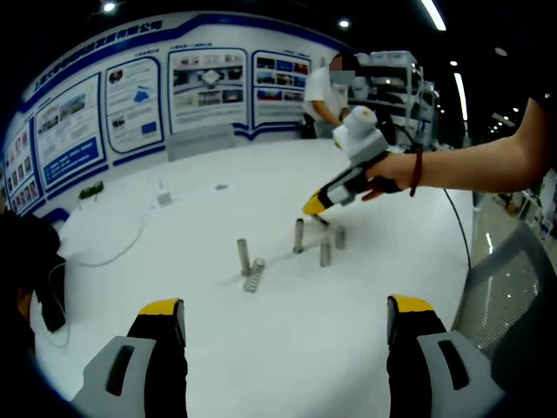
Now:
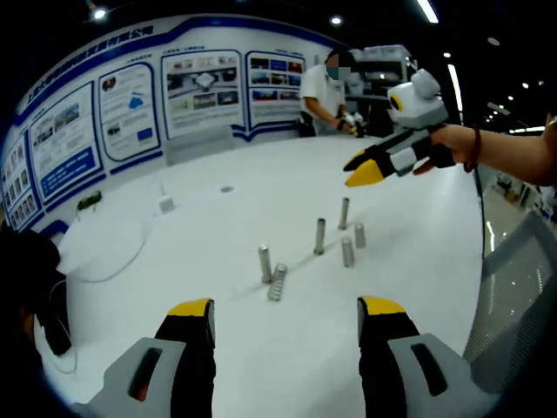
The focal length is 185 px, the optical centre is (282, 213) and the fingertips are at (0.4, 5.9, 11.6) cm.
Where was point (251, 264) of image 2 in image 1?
[233, 258]
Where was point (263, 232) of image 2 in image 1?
[248, 228]
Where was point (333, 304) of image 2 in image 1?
[306, 299]
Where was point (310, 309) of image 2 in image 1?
[282, 302]
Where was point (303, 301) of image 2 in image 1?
[279, 294]
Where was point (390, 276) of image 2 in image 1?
[365, 278]
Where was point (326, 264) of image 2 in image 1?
[303, 262]
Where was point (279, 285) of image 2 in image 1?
[256, 278]
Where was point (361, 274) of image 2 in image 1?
[338, 274]
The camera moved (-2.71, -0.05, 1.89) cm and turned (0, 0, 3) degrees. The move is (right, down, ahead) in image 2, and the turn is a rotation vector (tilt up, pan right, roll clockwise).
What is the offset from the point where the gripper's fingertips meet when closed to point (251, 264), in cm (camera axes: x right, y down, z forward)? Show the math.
Same point in image 1: (233, 258)
Lens distortion: small
Corrected for the turn = (233, 258) rotated by (0, 0, -3) degrees = (235, 261)
Disparity in x = 235 - 251 = -16 px
Pixels from centre = 235 - 282 = -47 px
Depth = (focal length · move right - pixels from centre · move ahead) / disparity = (185 · (-2.71) - (-47) · 1.89) / (-16) = (-501.35 - (-88.83)) / (-16) = -412.52 / (-16) = 25.8 cm
Right of the camera ≈ -4.4 cm
Down from the camera ≈ 7.3 cm
Offset = (right, down, depth) - fingertips = (-4.4, 7.3, 25.8) - (0.4, 5.9, 11.6) = (-4.8, 1.4, 14.2) cm
Would closing now pinch that exact spot? no
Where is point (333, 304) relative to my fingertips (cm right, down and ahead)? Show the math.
Same point in image 1: (306, 299)
Lens distortion: too large to triangulate
Depth by eye ≈ 19.2 cm
Right of the camera ≈ 6.0 cm
Down from the camera ≈ 10.6 cm
Offset = (right, down, depth) - fingertips = (6.0, 10.6, 19.2) - (0.4, 5.9, 11.6) = (5.6, 4.7, 7.6) cm
Would closing now pinch that exact spot? no
